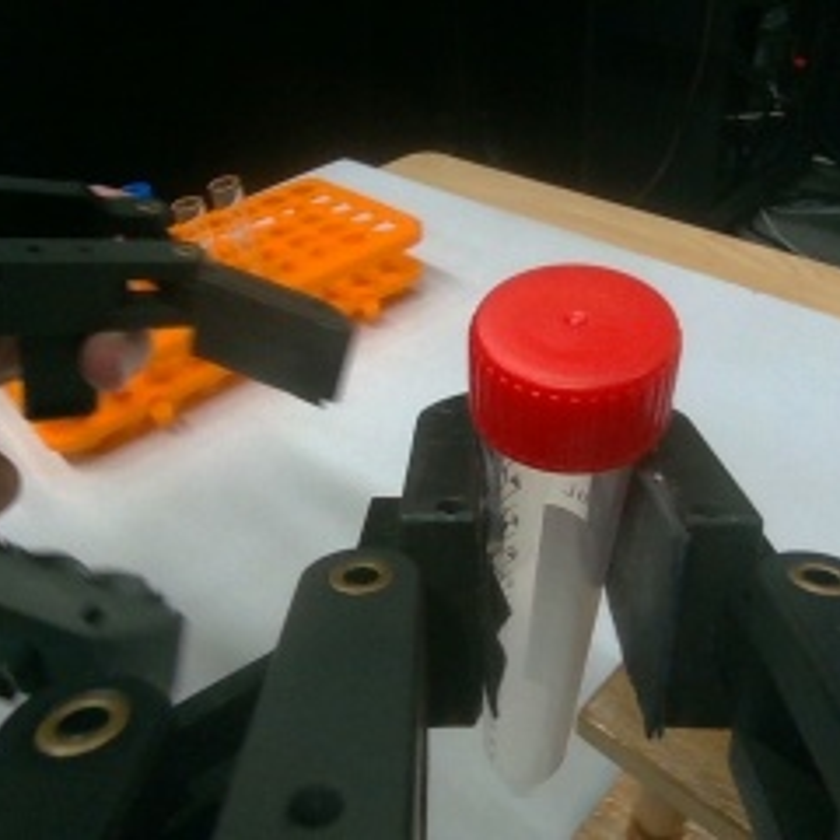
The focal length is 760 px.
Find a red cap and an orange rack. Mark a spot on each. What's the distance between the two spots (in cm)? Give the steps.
Red cap: pixel (572, 337), depth ~ 7.0 cm
Orange rack: pixel (316, 236), depth ~ 45.6 cm
Gap across the image ~ 14.5 cm
Depth gap = 45.6 - 7.0 = 38.6 cm
Total distance = sqrt(gap across the image**2 + depth gap**2) = sqrt(14.5**2 + 38.6**2) = 41.2 cm
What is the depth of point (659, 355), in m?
0.069
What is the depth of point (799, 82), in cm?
189.8
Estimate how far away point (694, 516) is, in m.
0.073
